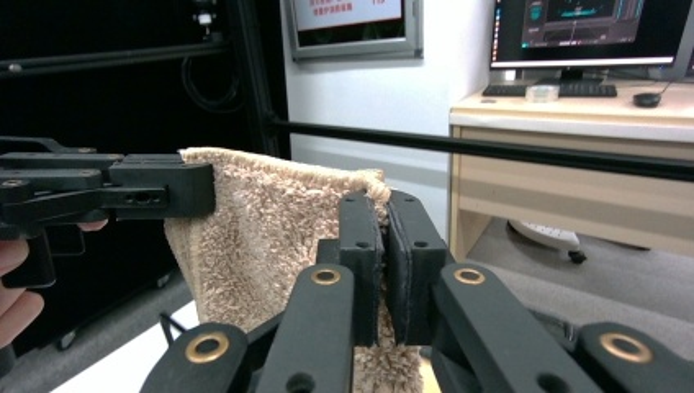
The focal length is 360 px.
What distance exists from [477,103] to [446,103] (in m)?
0.119

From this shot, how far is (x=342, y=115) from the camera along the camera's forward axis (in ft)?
5.094

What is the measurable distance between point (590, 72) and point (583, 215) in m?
0.643

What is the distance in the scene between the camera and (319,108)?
1.617m

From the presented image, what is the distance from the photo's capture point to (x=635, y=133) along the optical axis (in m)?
0.966

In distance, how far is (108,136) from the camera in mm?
1175

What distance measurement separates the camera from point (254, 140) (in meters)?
1.475

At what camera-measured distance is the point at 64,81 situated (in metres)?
1.050

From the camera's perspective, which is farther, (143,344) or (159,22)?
(159,22)

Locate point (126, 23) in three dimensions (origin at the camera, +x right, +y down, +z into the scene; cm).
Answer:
(-71.8, -56.4, 115.4)

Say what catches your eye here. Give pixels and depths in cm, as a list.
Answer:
- cloth [270, 238]: 14.9 cm

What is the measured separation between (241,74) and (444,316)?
1454 mm

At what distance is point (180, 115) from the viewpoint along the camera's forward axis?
1.359m

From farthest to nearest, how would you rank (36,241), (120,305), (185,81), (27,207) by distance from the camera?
(120,305) > (185,81) > (36,241) > (27,207)

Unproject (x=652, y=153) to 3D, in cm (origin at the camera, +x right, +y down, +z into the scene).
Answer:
(83.9, -11.8, 96.8)

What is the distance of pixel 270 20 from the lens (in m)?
1.282

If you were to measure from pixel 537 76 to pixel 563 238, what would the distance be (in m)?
0.718

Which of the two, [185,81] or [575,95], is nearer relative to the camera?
[575,95]
